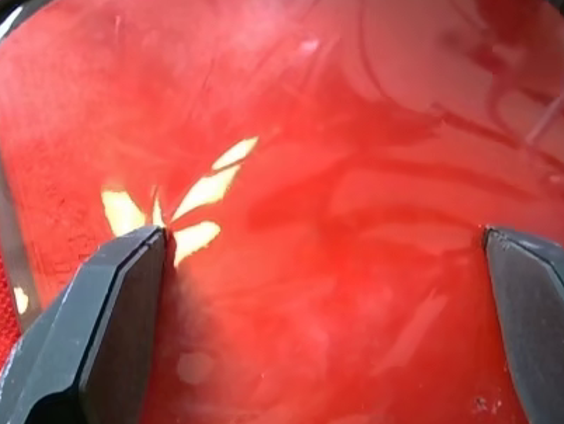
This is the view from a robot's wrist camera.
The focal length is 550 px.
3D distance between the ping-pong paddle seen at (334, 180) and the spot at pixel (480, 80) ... 4.7 cm
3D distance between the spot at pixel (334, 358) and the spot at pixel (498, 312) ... 3.6 cm
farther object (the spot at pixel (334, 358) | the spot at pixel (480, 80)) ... the spot at pixel (480, 80)
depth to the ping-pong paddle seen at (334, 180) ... 12.9 cm
